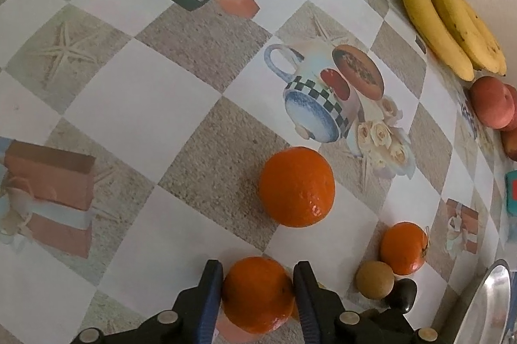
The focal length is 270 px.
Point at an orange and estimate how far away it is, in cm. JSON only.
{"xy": [297, 179], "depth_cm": 11.5}
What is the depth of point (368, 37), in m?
0.18
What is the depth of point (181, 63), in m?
0.13
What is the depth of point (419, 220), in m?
0.19
